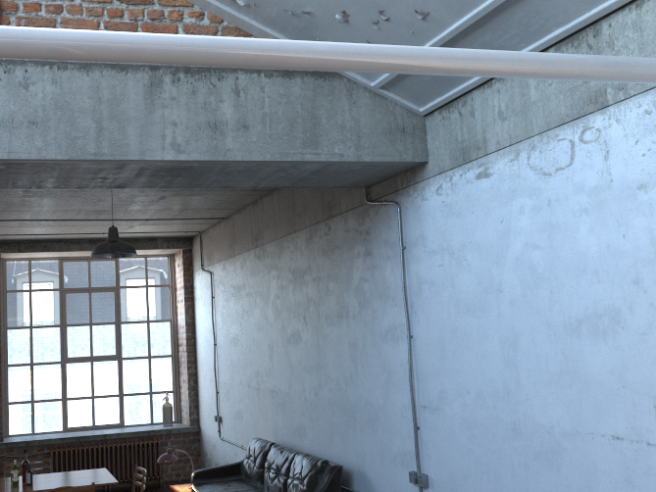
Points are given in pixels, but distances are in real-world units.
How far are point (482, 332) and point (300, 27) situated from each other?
2412mm

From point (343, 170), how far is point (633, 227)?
2592 mm

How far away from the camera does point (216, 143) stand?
5.96 meters

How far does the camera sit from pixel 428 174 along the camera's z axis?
21.5 feet

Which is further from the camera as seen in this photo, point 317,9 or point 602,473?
point 317,9

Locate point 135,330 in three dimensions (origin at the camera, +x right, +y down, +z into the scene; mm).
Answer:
(-3260, 1440, 14594)

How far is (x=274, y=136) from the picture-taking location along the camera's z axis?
6123 mm

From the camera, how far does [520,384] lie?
18.1ft

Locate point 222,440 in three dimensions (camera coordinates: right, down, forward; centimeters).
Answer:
(-154, 282, 1262)

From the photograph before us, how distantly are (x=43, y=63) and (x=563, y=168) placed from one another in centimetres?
335

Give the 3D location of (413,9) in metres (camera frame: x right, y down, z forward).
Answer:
(0.51, -1.43, 5.27)

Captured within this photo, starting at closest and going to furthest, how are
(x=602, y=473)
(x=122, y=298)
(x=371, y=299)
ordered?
(x=602, y=473)
(x=371, y=299)
(x=122, y=298)

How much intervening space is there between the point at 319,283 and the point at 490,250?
321 cm

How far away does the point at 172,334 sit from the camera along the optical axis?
48.5 feet

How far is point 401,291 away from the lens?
7.03 meters

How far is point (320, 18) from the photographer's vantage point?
575 cm

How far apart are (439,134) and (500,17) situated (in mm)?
1438

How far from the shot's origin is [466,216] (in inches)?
239

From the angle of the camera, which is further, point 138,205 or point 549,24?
point 138,205

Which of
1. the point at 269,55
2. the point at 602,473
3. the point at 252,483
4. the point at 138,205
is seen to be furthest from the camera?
the point at 138,205

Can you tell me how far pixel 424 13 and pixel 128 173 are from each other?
240 centimetres

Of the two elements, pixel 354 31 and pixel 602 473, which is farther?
pixel 354 31

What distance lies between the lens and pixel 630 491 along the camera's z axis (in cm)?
463
